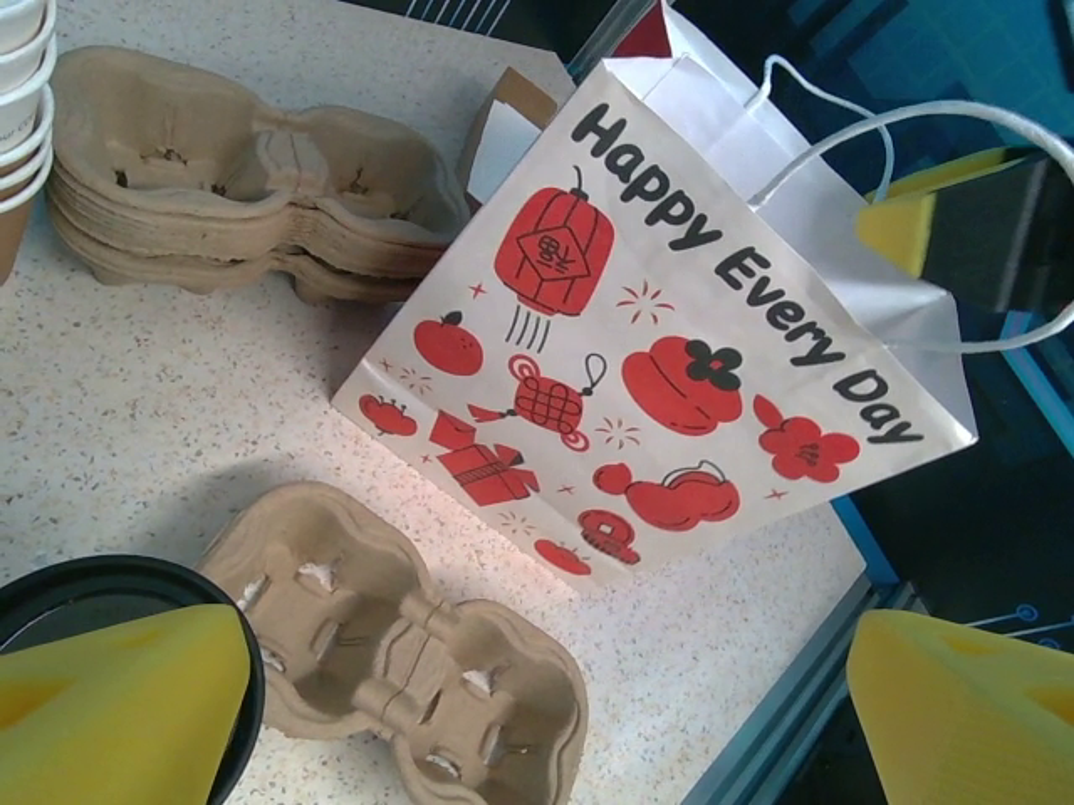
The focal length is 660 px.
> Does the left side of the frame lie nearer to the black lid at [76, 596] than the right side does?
Yes
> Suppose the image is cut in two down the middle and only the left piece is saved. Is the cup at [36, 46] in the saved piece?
Yes
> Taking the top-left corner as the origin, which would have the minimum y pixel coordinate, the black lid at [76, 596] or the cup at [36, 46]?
The cup
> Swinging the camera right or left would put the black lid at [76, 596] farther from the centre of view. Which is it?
Right
